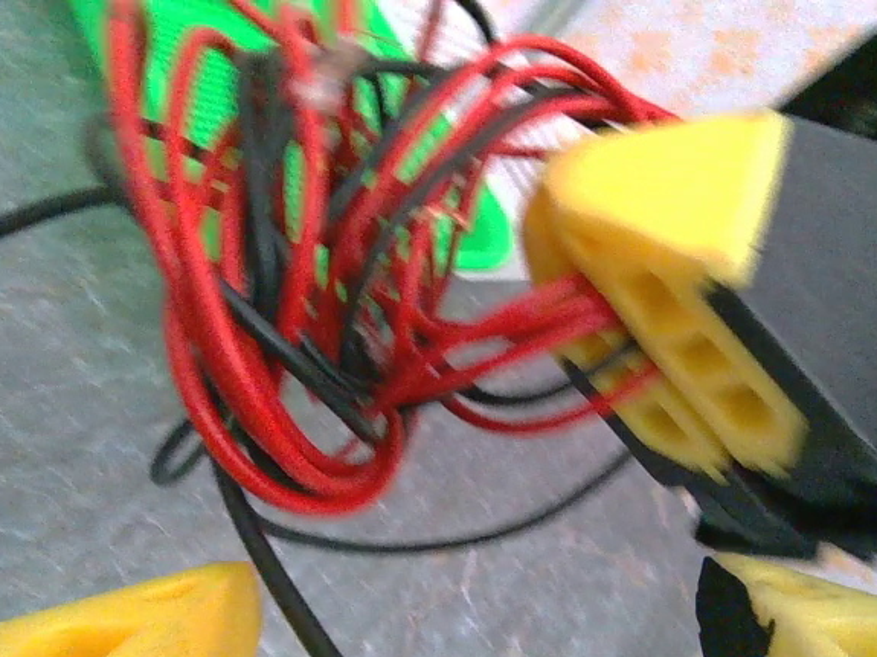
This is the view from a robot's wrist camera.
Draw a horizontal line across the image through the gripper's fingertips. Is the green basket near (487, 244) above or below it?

above

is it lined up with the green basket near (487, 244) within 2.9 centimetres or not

no

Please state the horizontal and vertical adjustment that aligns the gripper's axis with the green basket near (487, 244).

0.7 centimetres right, 4.5 centimetres down

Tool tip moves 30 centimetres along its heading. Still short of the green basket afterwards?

yes

